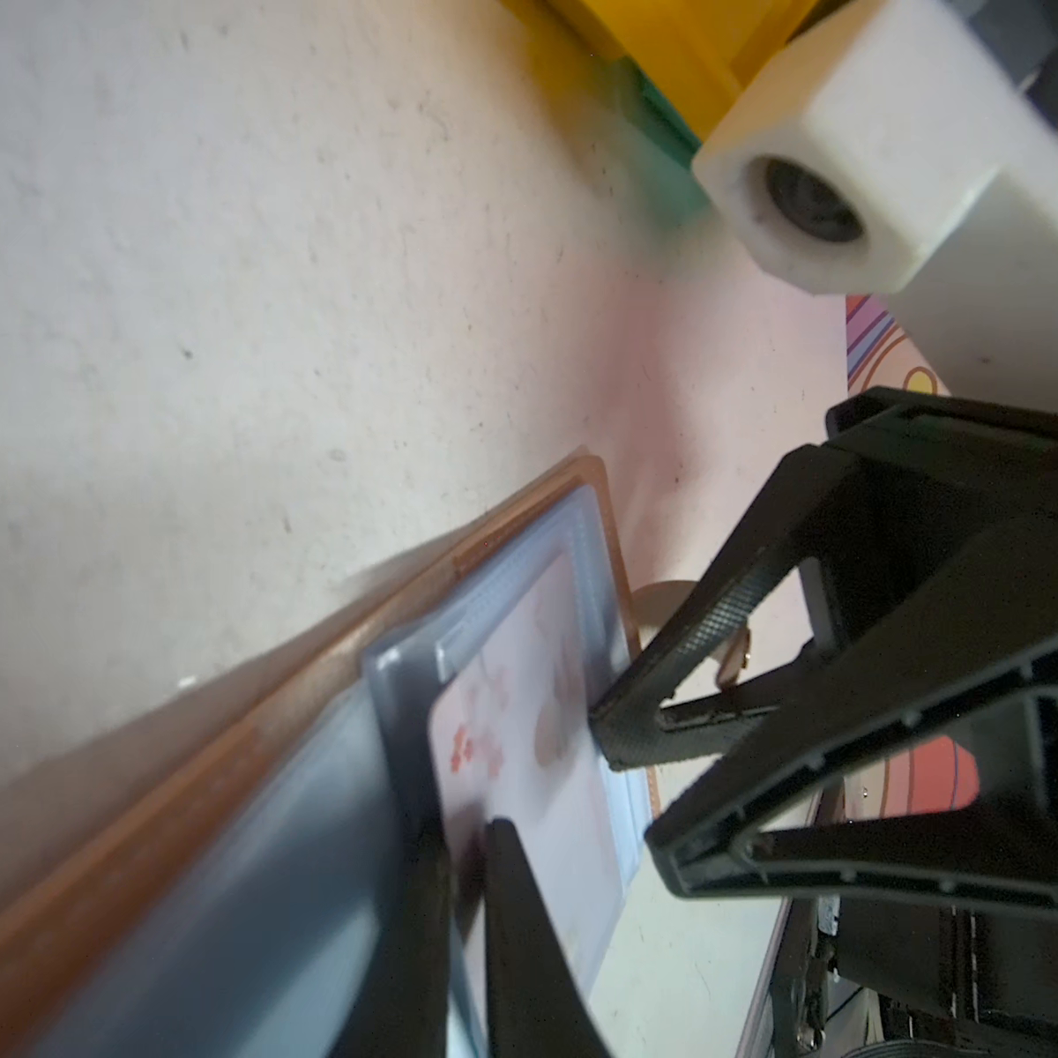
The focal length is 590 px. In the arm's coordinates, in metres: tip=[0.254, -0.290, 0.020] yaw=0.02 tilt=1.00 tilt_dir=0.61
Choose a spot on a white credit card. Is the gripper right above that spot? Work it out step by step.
White credit card: at (529, 759)
Going straight down, the gripper lands at: (429, 841)
Offset right in the picture ≈ 0.026 m
Offset up in the picture ≈ 0.006 m
Picture right, in the arm's axes = (cos(yaw), sin(yaw)) = (cos(0.02), sin(0.02)) = (1.000, 0.020)
Picture up, in the arm's axes = (-sin(yaw), cos(yaw)) = (-0.020, 1.000)
Move = offset right × picture right + offset up × picture up = 0.026 × (1.000, 0.020) + 0.006 × (-0.020, 1.000) = (0.026, 0.007) m
Goal = tip + move = (0.254, -0.290) + (0.026, 0.007) = (0.280, -0.283) m
Length of the move = √(0.026² + 0.007²) = 0.027 m
Lined up (within 0.02 m)? 0.027 ≥ 0.02, so no
